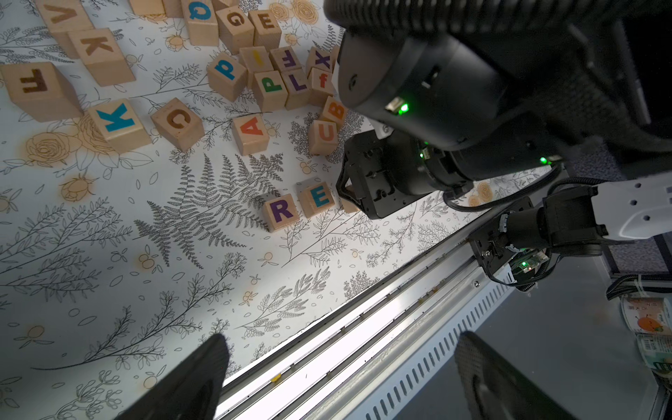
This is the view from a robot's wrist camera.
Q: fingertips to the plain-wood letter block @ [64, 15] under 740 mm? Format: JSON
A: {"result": true}
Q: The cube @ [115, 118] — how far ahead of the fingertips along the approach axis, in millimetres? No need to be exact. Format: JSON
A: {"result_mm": 152}
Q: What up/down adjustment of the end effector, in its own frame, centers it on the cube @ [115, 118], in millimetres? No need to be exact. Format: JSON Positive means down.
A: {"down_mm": -61}
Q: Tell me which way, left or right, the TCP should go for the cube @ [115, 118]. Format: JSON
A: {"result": "left"}
